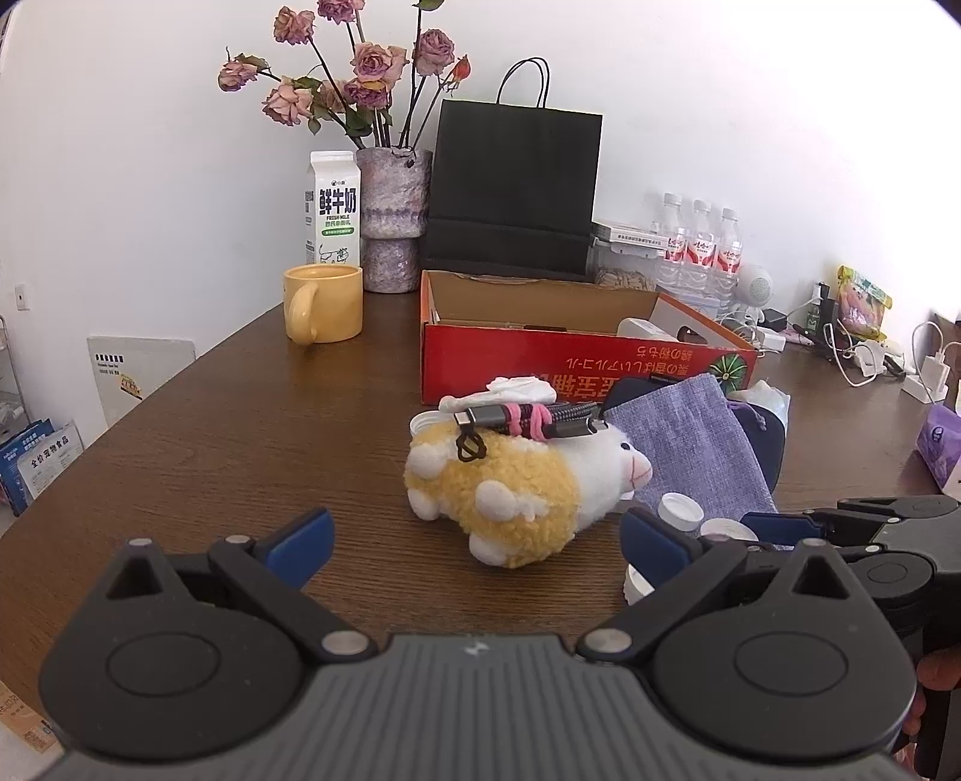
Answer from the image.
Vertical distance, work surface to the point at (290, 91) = 32.5 centimeters
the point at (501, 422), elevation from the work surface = 6.1 centimeters
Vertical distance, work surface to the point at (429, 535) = 0.0 centimeters
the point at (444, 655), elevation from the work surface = 12.1 centimeters
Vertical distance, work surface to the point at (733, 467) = 3.1 centimeters
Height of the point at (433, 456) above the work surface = 4.8 centimeters
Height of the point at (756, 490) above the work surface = 2.3 centimeters
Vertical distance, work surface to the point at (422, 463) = 4.3 centimeters
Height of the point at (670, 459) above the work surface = 2.7 centimeters
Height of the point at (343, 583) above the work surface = 0.0 centimeters
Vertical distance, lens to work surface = 17.9 centimeters
